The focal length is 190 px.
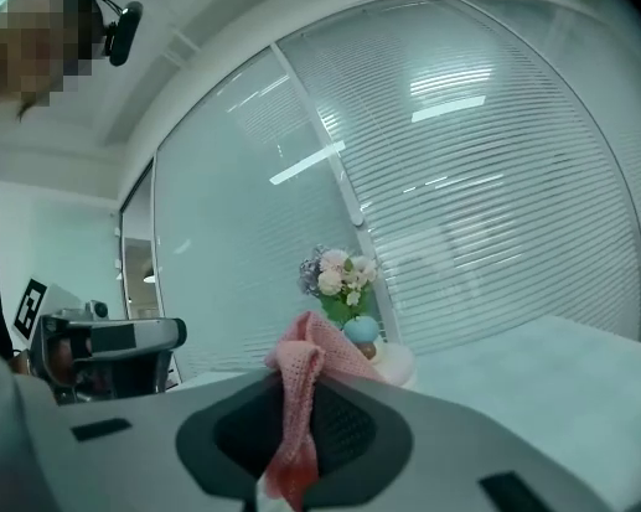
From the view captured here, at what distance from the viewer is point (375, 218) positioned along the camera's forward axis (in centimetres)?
50.7

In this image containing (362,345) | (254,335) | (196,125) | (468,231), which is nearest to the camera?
(362,345)

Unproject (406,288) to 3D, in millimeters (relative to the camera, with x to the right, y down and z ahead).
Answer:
(223, 80, 464)

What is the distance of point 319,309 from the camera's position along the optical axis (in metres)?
0.540

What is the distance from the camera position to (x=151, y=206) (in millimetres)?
954

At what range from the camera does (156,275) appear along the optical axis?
860 mm

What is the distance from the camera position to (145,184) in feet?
4.058

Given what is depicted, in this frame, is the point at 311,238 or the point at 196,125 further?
the point at 196,125

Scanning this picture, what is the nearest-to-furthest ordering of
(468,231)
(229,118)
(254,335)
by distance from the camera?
(468,231) < (254,335) < (229,118)

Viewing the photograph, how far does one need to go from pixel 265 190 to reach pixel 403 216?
0.462 meters

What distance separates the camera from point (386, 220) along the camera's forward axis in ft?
1.636

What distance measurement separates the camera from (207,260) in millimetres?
711

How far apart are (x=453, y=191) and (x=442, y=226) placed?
103 millimetres

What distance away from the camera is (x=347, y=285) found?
331mm

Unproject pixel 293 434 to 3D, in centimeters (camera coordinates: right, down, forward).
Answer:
(-1.3, 9.9, 7.6)

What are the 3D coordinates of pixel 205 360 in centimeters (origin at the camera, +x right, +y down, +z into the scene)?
(-52.4, 47.3, 67.7)

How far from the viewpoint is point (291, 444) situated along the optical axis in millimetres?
74

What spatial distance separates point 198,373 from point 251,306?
521 mm

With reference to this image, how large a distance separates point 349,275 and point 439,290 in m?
0.277

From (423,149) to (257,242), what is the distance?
0.598 m

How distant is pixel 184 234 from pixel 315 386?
3.253 ft

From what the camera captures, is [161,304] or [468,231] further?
[161,304]

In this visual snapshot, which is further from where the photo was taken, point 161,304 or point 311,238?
point 161,304
